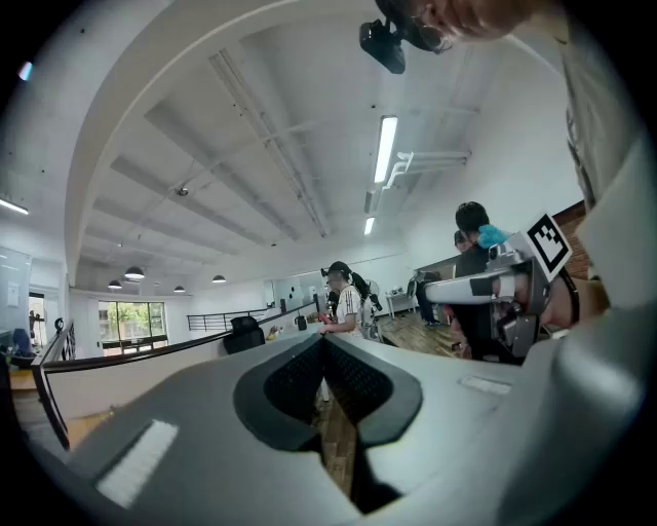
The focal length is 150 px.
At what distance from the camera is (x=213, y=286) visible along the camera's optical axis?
6115mm

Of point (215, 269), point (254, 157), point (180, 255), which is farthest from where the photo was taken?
point (215, 269)

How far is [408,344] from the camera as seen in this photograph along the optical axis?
2.556 m

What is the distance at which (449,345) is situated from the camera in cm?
196.8

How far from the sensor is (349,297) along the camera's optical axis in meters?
1.231

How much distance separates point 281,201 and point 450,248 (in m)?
4.236

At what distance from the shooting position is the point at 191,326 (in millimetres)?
5617

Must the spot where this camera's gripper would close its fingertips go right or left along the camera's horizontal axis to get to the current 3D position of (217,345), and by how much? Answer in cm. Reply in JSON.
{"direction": "left", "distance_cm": 98.4}

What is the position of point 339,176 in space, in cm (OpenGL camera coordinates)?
(32.4, 176.9, -303.0)

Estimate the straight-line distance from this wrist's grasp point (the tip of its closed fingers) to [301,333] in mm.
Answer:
2269

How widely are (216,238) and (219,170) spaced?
3443 millimetres

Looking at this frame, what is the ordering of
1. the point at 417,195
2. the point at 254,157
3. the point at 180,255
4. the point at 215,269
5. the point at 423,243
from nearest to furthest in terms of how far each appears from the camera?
the point at 254,157 < the point at 417,195 < the point at 423,243 < the point at 180,255 < the point at 215,269

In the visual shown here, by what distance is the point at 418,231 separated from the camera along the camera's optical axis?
4327 millimetres

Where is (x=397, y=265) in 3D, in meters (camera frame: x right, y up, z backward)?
(2.779, -0.219, -5.495)

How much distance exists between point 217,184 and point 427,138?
4.140 metres

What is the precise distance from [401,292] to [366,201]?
3.541m

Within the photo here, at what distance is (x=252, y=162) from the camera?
2396 mm

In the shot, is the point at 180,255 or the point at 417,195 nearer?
the point at 417,195

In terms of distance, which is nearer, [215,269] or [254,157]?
[254,157]

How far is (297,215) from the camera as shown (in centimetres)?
459.4

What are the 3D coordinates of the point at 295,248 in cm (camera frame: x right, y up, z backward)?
(-118.1, 47.9, -624.9)

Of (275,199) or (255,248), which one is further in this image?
(255,248)

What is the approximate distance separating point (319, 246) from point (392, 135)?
4.850 m

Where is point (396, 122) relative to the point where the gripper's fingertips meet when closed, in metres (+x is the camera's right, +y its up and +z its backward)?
(0.812, 1.599, -1.196)

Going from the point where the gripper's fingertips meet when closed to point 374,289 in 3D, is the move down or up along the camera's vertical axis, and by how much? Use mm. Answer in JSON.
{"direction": "down", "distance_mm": 995}

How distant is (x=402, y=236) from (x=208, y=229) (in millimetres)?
6906

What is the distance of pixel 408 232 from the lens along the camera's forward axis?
16.635 feet
